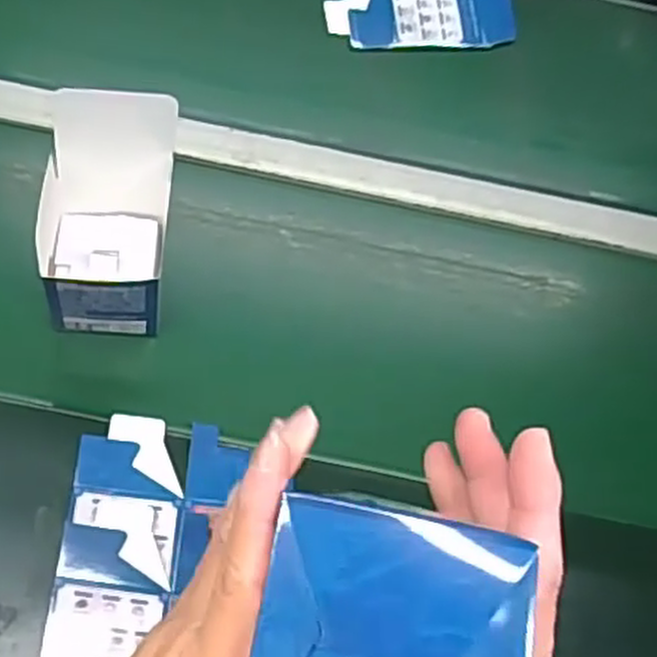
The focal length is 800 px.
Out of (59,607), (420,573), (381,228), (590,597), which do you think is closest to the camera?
(420,573)

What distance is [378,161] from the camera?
727 millimetres

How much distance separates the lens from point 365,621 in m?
0.241

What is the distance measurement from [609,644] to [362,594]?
17.16 inches

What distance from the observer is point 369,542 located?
0.243 meters

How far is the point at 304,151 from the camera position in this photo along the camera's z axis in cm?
71.6

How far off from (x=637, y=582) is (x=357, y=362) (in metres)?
0.262

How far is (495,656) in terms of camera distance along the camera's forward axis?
0.784ft

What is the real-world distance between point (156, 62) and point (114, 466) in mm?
375

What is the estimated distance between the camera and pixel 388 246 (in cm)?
69.7

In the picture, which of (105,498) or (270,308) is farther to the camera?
(270,308)

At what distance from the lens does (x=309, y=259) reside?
0.677 metres

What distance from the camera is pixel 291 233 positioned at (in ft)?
2.238

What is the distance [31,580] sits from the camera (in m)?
0.519

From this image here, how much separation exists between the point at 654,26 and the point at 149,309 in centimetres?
61.5

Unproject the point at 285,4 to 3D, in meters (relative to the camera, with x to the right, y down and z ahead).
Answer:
(-0.043, -0.305, 0.764)

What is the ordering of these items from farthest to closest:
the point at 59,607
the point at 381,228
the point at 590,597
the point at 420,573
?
the point at 381,228 → the point at 590,597 → the point at 59,607 → the point at 420,573

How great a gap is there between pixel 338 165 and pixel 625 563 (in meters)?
0.392

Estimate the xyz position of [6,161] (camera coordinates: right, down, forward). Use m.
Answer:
(-0.280, -0.145, 0.665)

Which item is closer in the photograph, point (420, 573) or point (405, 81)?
point (420, 573)

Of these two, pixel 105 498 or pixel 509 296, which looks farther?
pixel 509 296

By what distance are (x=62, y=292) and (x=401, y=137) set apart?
1.147ft

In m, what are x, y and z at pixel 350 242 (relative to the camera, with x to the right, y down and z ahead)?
(0.016, -0.072, 0.688)
